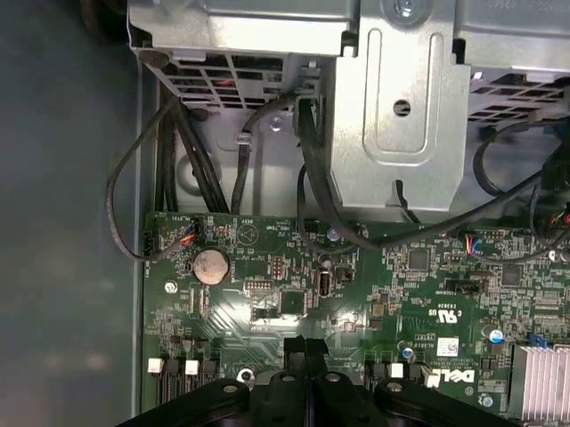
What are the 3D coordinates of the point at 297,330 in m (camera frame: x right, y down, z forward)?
(0.007, 0.068, 0.214)

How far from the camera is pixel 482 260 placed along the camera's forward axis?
0.652 ft

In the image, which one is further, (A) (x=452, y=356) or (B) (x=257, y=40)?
(A) (x=452, y=356)

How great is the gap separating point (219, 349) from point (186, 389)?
0.028 metres

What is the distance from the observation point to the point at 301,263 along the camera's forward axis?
0.212m

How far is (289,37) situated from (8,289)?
0.123 metres

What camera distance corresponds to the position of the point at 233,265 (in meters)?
0.211

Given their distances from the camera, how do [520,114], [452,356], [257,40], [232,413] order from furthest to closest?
[452,356] → [520,114] → [257,40] → [232,413]

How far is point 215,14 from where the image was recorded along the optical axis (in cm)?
12.4

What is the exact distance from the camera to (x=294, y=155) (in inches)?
8.72

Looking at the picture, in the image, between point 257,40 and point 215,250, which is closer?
point 257,40

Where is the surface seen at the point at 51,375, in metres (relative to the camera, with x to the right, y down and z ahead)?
(-0.086, 0.058, 0.128)

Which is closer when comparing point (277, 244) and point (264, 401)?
point (264, 401)

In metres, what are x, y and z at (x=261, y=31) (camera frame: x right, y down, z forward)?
(-0.008, -0.067, 0.125)

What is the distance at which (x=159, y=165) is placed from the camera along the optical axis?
0.220 m

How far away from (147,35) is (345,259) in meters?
0.152

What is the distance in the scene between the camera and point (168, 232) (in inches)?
8.21

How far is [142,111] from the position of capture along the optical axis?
0.199 meters

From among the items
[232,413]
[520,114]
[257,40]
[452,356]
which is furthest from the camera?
[452,356]

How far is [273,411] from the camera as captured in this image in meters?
0.090

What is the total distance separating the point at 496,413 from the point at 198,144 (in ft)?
0.823

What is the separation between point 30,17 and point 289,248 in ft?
0.505

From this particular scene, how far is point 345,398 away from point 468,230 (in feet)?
0.468
